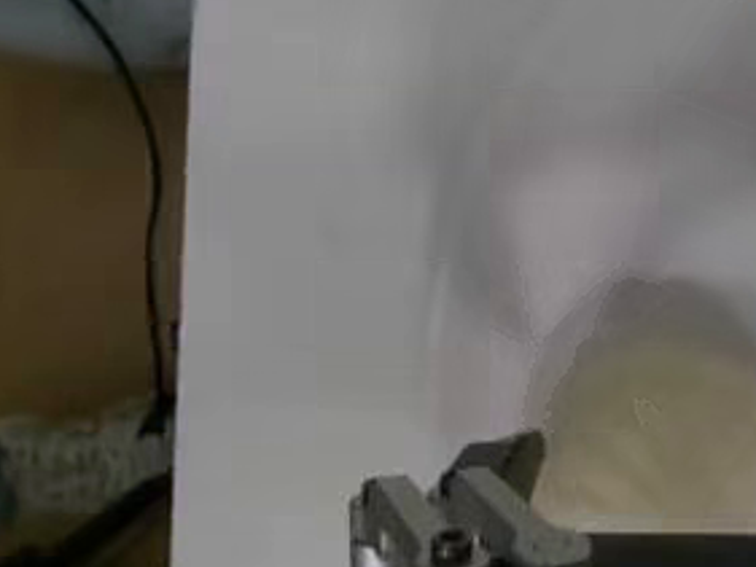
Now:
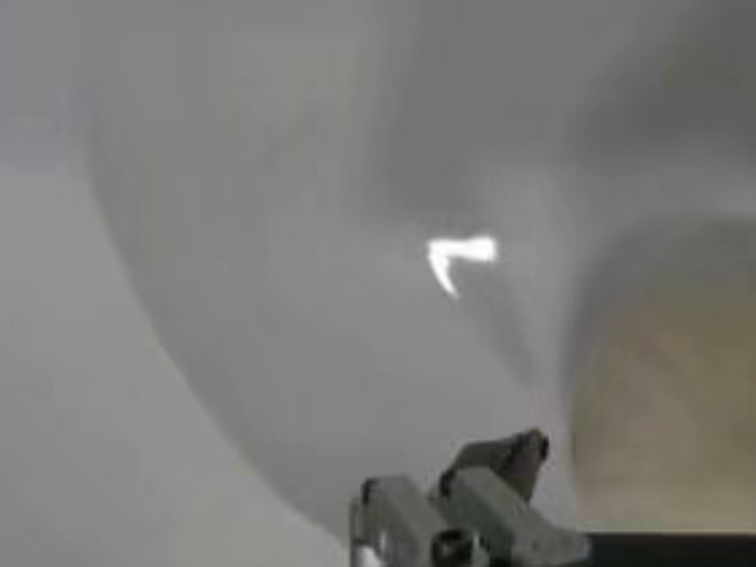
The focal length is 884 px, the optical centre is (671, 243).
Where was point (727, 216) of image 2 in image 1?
out of view
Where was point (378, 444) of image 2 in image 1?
out of view
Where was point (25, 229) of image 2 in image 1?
[339, 468]
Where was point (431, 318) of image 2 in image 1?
hidden
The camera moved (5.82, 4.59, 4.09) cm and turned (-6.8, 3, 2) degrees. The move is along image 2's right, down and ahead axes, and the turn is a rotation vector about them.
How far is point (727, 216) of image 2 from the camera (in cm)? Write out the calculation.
In image 1: out of view, so can't triangulate
Estimated depth ≈ 24.8 cm
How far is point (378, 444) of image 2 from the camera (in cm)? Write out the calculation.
In image 1: out of view, so can't triangulate
Estimated depth ≈ 24.9 cm
